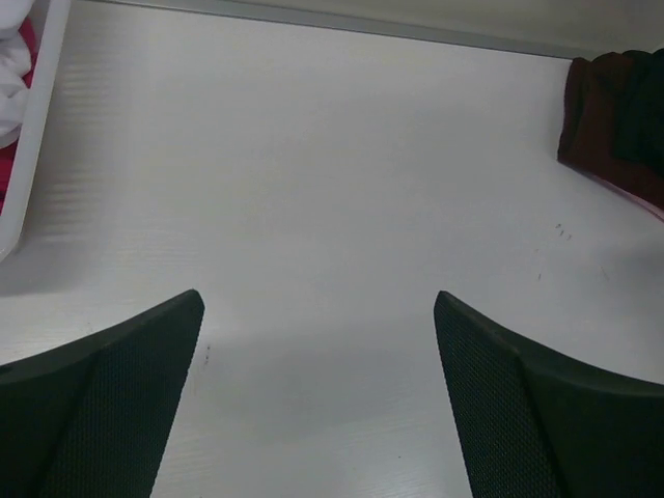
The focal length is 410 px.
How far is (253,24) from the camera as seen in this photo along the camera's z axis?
50.4cm

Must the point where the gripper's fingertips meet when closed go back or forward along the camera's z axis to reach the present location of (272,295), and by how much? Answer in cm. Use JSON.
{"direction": "forward", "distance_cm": 27.7}

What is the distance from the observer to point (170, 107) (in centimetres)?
44.4

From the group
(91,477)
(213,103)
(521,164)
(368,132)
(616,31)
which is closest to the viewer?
(91,477)

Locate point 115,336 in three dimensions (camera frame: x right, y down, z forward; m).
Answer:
(-0.053, 0.020, 0.099)

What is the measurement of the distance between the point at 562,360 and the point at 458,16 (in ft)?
2.087

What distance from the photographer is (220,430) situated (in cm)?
38.0

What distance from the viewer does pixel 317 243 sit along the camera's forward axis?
0.456 metres

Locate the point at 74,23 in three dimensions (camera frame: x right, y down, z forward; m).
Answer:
(-0.278, -0.248, 0.435)

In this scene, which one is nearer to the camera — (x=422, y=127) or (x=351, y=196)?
(x=351, y=196)

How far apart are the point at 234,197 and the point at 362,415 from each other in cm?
26.7

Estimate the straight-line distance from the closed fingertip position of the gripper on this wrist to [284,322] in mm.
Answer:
283

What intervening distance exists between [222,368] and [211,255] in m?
0.113

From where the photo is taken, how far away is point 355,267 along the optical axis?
463 millimetres

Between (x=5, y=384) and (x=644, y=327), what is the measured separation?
2.350ft

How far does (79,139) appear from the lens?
16.03 inches

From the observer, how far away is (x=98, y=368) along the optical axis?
0.276ft

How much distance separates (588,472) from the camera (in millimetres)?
63

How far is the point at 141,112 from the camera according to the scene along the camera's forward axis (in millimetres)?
433

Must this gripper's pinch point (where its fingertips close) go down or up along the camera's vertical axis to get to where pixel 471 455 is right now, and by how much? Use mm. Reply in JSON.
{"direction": "down", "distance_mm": 38}

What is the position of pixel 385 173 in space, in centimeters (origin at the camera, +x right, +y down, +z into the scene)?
(6.6, -9.8, 50.6)

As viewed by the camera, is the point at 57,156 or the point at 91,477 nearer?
the point at 91,477

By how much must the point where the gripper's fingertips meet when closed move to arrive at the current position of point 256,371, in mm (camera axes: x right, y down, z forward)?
(-68, 101, 254)

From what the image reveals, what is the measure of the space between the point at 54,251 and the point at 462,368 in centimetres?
39.5

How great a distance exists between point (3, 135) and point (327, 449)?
1.297ft

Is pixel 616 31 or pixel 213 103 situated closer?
pixel 213 103

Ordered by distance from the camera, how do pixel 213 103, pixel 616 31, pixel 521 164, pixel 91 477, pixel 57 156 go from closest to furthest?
pixel 91 477 < pixel 57 156 < pixel 213 103 < pixel 521 164 < pixel 616 31
